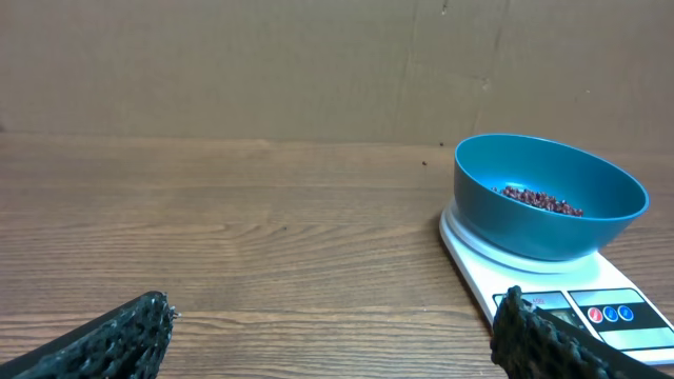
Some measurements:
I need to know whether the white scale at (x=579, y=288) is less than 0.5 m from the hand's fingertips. yes
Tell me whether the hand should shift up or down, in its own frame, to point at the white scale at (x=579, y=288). down
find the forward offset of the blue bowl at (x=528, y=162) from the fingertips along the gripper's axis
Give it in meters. 0.305 m
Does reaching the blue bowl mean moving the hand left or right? right
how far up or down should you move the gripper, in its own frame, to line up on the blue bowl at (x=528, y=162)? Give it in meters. down 0.075 m
